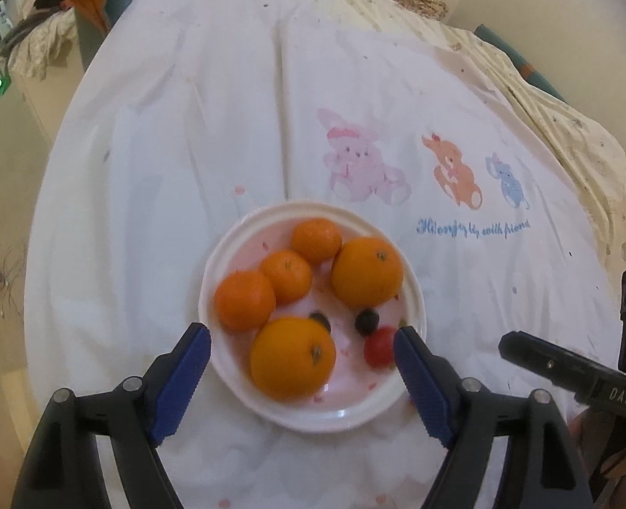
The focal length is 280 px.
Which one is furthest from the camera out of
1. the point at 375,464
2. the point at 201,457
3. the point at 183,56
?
the point at 183,56

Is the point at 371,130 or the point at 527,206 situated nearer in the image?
the point at 371,130

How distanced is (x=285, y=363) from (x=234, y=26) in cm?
53.9

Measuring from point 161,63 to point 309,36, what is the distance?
0.309 meters

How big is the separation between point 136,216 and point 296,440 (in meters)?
0.221

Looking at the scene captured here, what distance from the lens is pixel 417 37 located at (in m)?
0.641

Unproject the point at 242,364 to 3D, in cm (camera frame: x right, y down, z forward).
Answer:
(-5.0, 7.8, 18.1)

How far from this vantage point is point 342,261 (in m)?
0.227

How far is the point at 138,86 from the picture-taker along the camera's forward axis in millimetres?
225

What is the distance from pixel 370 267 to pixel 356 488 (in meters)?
0.191

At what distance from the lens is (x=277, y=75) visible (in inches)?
13.34

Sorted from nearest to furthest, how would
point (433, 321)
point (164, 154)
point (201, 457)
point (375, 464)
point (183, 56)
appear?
point (201, 457)
point (375, 464)
point (164, 154)
point (433, 321)
point (183, 56)

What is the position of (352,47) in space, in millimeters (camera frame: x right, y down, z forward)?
(90, -440, 460)

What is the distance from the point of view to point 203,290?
0.615 feet

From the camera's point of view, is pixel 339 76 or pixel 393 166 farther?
pixel 339 76

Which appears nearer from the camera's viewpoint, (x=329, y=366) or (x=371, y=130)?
(x=329, y=366)

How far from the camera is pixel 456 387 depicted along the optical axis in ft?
0.230

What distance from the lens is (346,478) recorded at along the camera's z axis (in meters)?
0.172

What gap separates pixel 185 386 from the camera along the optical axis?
0.081 meters

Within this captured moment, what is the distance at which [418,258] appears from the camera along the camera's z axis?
28.4cm

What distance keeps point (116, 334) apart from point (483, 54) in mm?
1368

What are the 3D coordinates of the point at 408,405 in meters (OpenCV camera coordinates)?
(0.090, 0.140, 0.219)

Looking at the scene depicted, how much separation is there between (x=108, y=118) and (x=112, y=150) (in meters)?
0.055
